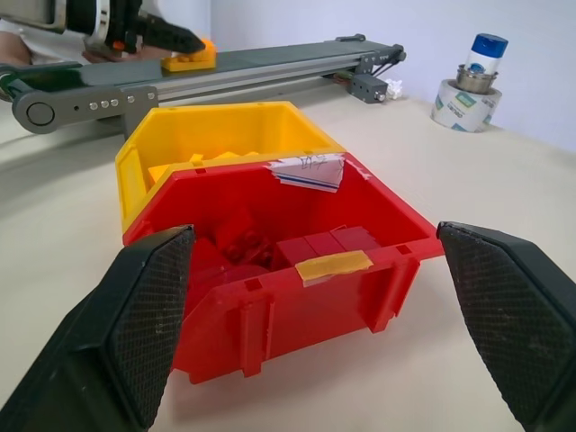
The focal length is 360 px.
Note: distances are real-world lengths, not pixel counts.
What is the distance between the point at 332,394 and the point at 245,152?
0.245 m

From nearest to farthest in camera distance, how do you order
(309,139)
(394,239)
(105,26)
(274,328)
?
1. (274,328)
2. (394,239)
3. (309,139)
4. (105,26)

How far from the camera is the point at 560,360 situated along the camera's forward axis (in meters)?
0.059

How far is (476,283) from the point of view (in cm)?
8.4

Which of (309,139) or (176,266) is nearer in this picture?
(176,266)

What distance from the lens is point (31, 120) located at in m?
0.329

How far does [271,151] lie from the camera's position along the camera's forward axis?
0.377 metres

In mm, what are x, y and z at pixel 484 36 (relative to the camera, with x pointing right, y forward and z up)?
(297, 520, 263)

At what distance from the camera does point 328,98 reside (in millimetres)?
633

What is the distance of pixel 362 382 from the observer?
0.207 meters

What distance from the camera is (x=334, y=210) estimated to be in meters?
0.285

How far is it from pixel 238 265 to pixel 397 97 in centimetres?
54.6

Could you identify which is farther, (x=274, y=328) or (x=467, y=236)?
(x=274, y=328)

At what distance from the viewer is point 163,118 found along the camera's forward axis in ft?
1.037

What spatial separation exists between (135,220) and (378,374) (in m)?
0.184

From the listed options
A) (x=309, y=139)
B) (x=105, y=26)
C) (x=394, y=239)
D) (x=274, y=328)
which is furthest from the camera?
(x=105, y=26)

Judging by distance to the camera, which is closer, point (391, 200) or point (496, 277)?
point (496, 277)

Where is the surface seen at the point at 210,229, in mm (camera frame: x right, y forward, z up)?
(-54, 256, -12)

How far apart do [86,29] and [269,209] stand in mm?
300

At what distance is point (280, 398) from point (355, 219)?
134mm

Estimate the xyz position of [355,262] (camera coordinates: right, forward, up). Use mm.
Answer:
(36, 177, -24)

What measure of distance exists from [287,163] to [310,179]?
25 mm

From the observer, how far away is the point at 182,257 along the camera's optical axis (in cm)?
9.2
